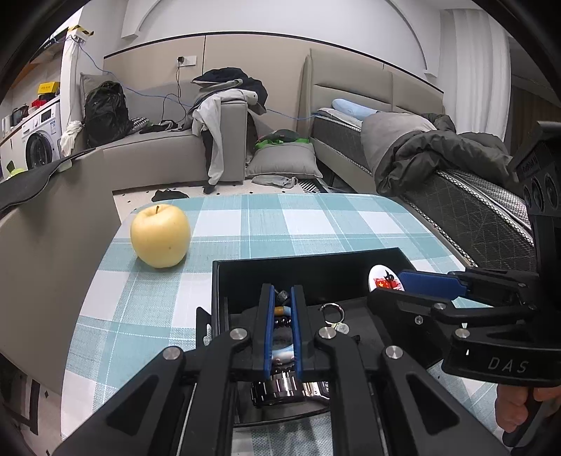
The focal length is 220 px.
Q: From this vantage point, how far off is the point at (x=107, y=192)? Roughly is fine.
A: The range from the camera to the point at (x=107, y=192) is 0.29 meters.
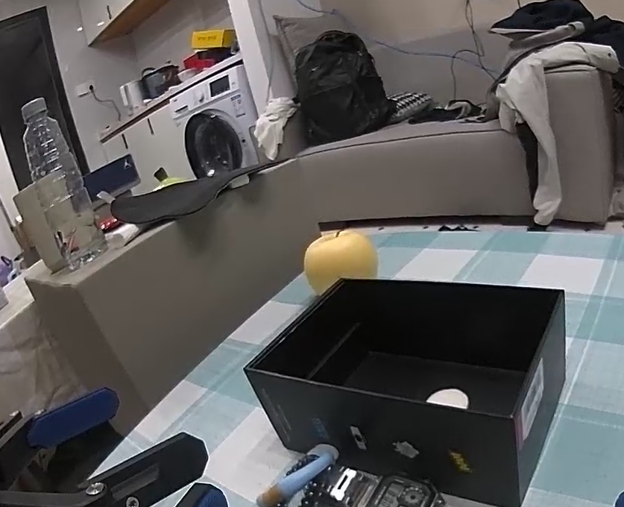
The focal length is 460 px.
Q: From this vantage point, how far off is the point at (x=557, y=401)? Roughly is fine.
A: The range from the camera to the point at (x=557, y=401) is 0.25 meters.
